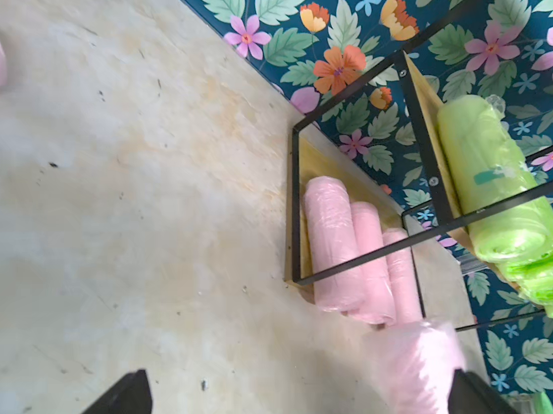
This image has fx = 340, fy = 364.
If you removed whichever of the light green roll near x=486, y=158 or the pale pink roll near x=338, y=292 is further right in the image, which would remain?
[A] the pale pink roll
[B] the light green roll
A
If I put my fingers on the left side of the light green roll near x=486, y=158, from the camera's view, are they between the light green roll near x=486, y=158 and the pale pink roll near x=338, y=292?
[A] yes
[B] no
A
